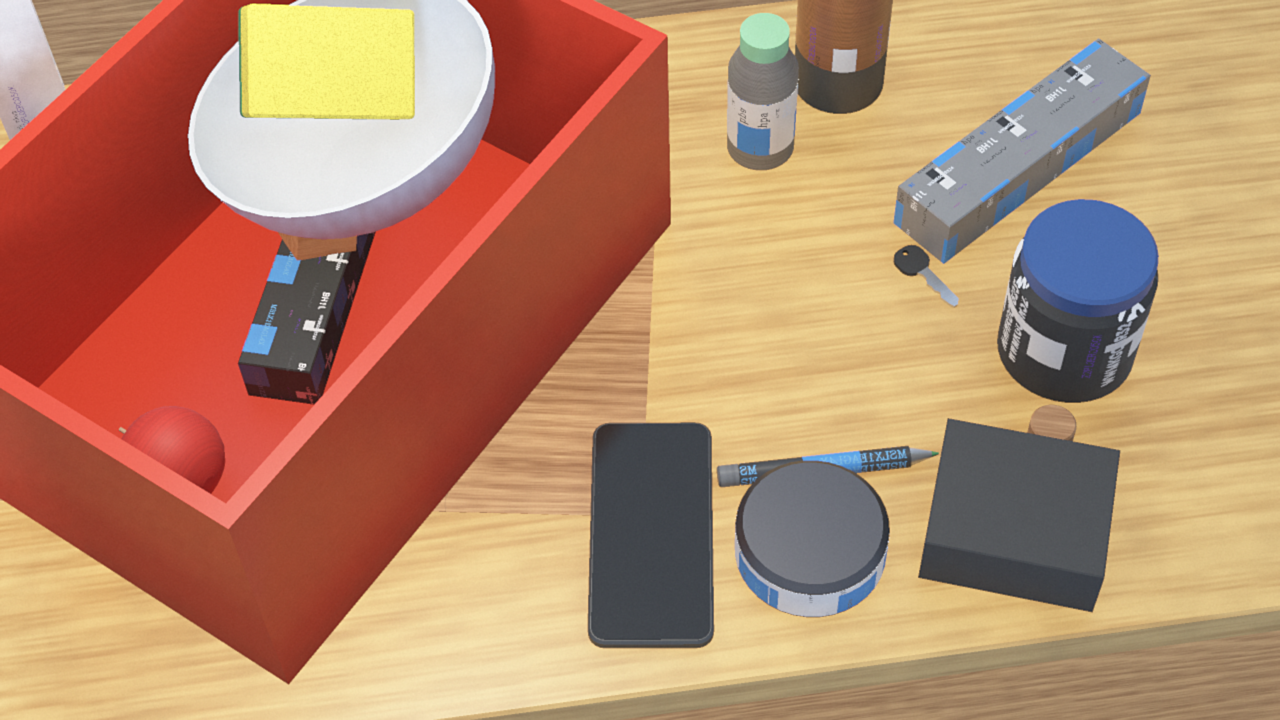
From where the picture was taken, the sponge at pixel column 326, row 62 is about 44.8 in away.
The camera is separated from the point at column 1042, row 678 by 81.9 in.
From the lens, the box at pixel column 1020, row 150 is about 48.9 in away.
